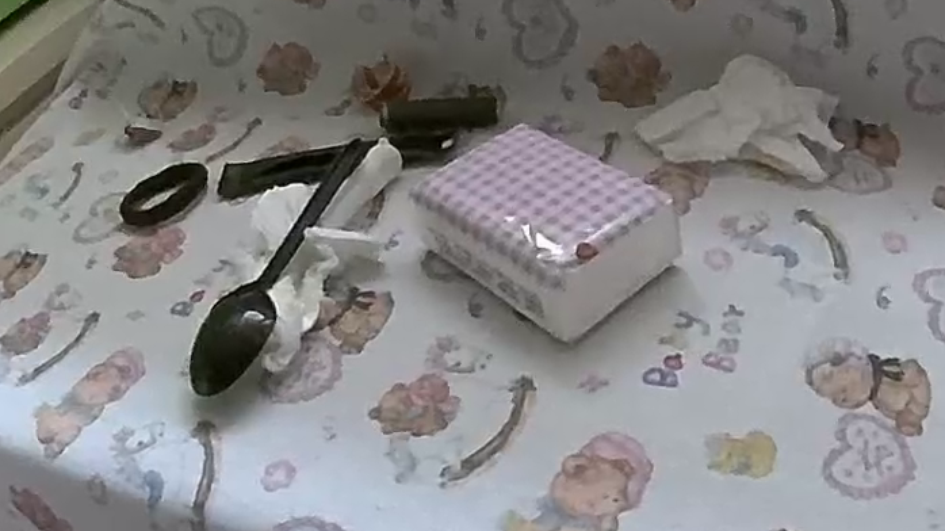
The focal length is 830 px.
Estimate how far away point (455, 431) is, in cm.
22.9
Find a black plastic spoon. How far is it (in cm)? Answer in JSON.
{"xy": [256, 306], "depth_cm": 24.4}
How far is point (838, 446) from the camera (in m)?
0.21
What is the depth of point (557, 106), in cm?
34.5
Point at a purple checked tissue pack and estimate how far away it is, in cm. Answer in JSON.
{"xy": [551, 226], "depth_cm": 24.1}
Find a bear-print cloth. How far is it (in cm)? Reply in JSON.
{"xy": [673, 382], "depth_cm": 23.5}
